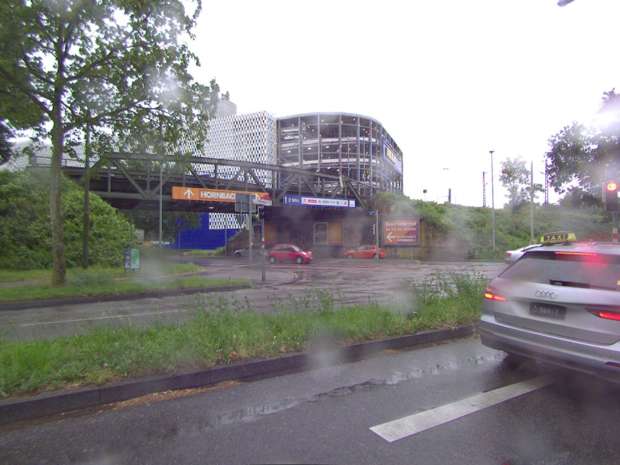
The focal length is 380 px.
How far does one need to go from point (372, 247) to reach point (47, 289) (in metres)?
29.3

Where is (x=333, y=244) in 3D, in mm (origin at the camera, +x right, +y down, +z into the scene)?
(2708, 1324, 43902)

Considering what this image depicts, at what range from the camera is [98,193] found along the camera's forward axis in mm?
28916

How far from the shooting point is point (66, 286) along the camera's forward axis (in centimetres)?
1052

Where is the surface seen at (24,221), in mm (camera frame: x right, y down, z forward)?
(-16680, -599, 21582)

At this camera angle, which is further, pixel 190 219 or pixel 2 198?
pixel 190 219

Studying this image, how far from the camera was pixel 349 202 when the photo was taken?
4163cm

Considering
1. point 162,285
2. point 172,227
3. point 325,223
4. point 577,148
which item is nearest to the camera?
point 162,285

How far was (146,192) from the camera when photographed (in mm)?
30821

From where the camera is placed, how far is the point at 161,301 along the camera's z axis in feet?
38.8

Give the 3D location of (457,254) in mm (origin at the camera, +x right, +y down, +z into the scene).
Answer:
(14711, 2136, 38871)

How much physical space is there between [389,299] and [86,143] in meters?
15.1

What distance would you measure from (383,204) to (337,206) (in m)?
5.02

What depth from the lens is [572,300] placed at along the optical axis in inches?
146

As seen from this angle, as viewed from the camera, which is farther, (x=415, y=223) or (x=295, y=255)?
(x=415, y=223)

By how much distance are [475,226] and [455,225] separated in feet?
10.1

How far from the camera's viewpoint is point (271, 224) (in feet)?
153

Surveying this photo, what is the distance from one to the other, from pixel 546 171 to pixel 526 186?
66.9 feet

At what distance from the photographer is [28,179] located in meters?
24.4

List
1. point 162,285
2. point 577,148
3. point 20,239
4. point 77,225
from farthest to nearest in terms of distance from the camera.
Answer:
1. point 577,148
2. point 77,225
3. point 20,239
4. point 162,285

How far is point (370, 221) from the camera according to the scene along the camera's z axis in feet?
139

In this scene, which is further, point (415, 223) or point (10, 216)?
point (415, 223)

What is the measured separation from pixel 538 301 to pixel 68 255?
2244 centimetres
